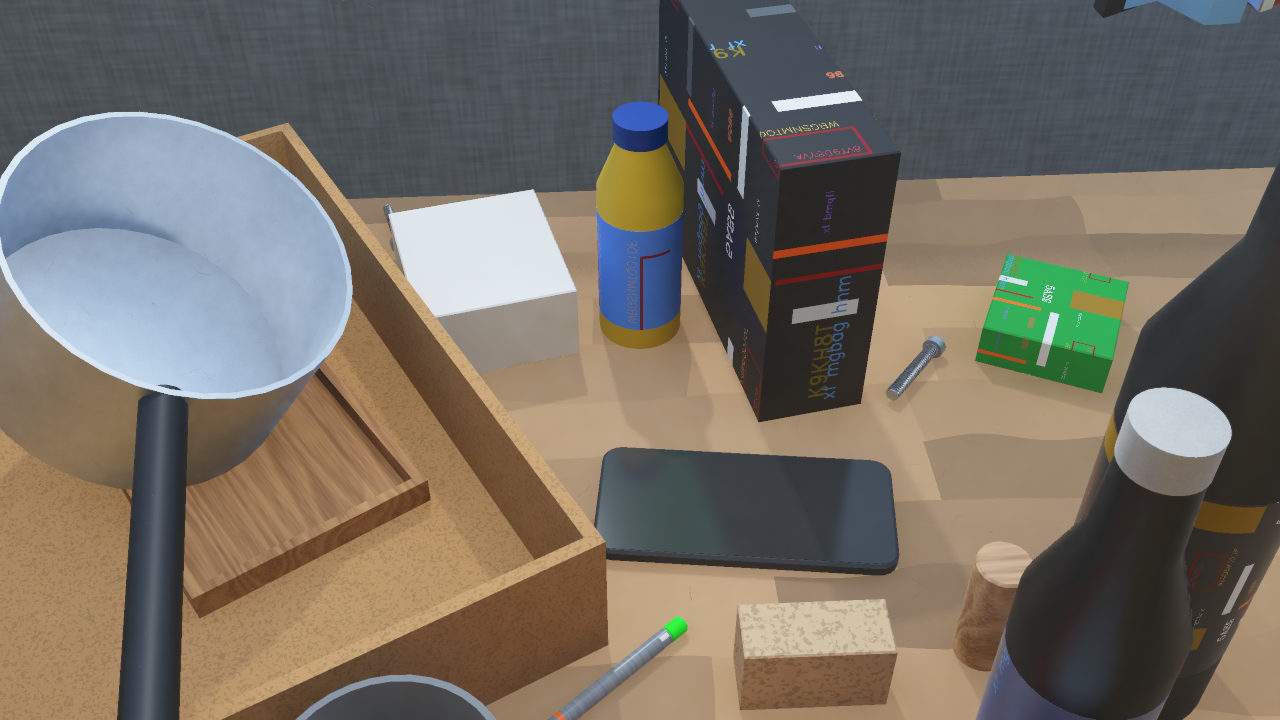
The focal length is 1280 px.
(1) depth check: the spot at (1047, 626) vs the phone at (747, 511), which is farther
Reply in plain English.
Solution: Farther: the phone at (747, 511)
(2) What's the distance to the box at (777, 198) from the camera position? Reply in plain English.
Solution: It's 61.5 centimeters away.
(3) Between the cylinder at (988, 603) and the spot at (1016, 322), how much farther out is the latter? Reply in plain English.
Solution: 17.7 centimeters farther.
